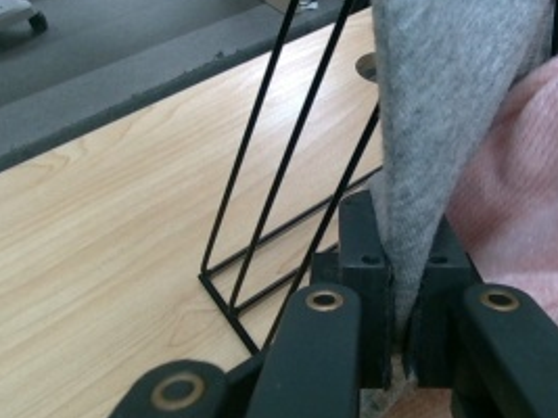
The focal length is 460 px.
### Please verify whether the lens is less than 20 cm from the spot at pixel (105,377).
no

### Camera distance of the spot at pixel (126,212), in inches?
The depth is 12.0 in.

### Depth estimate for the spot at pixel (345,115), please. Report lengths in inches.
The camera is 13.7 in from the spot at pixel (345,115).

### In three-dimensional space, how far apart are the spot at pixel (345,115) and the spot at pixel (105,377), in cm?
It comes to 23.5 cm.

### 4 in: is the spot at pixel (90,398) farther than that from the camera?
yes

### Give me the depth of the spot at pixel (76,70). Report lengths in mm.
Estimated at 1422 mm.

